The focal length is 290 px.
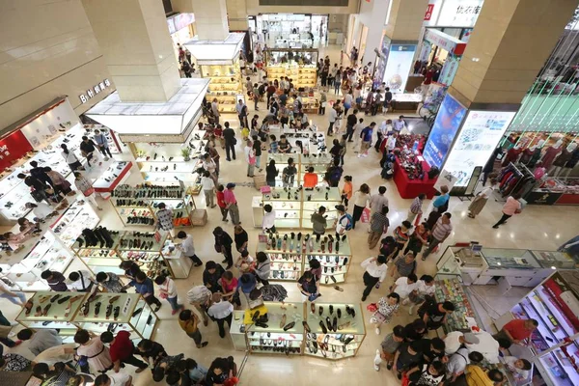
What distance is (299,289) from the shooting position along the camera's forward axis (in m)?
6.54

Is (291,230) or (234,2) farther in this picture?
(234,2)

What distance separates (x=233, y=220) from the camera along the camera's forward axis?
28.3 ft

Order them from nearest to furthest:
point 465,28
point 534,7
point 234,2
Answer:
point 534,7
point 465,28
point 234,2

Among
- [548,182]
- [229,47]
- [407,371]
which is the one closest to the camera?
[407,371]

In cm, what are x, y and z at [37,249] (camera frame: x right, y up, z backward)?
(-629, -141, -712)

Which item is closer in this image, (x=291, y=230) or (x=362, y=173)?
(x=291, y=230)

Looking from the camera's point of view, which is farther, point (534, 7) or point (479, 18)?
point (479, 18)

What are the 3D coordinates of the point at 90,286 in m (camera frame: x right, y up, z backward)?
(-4.43, -2.07, -6.35)

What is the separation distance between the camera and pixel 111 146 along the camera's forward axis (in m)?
12.6

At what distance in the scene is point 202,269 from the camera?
766cm

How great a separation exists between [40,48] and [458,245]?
1282 cm

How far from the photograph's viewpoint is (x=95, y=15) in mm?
6598

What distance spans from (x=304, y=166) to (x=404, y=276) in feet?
15.5

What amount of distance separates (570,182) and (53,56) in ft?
58.1

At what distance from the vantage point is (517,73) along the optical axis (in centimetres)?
764

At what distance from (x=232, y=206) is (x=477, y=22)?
8701 mm

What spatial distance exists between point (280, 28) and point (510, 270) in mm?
21114

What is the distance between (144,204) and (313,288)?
5.33m

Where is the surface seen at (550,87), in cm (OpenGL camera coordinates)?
(1227, 497, -1344)

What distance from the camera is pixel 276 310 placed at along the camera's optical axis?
543 centimetres

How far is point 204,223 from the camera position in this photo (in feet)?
29.2

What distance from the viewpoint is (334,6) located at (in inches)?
792
